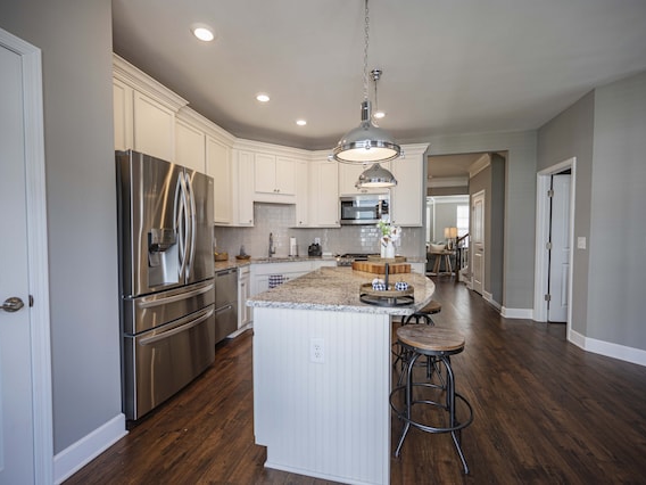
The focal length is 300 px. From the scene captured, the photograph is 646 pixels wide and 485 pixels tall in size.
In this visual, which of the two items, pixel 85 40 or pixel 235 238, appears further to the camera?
pixel 235 238

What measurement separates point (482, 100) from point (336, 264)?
272 centimetres

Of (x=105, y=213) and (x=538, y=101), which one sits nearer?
(x=105, y=213)

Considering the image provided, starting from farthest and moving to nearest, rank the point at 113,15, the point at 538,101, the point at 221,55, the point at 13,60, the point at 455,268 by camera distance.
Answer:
1. the point at 455,268
2. the point at 538,101
3. the point at 221,55
4. the point at 113,15
5. the point at 13,60

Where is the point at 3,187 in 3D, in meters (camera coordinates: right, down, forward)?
(-1.43, -0.25, 1.36)

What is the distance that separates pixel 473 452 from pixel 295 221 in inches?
145

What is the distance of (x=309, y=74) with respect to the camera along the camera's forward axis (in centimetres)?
288

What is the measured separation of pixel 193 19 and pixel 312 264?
10.3 ft

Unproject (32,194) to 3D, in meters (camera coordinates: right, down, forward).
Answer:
(-1.39, -0.23, 1.46)

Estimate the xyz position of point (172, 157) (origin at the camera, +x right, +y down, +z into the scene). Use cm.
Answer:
(-140, -79, 283)

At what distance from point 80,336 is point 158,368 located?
24.4 inches

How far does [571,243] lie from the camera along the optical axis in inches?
144

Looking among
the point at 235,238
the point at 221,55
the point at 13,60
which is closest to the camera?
the point at 13,60

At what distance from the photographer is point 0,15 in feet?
4.41

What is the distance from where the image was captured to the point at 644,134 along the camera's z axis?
2.92 meters

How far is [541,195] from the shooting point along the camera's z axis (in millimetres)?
4257

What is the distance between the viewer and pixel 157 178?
2.11 meters

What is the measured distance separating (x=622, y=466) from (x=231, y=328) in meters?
3.31

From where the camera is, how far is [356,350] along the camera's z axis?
5.02ft

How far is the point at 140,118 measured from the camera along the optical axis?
245 centimetres

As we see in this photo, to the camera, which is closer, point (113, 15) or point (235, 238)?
point (113, 15)

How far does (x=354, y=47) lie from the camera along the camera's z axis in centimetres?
244

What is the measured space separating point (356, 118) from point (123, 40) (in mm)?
2546
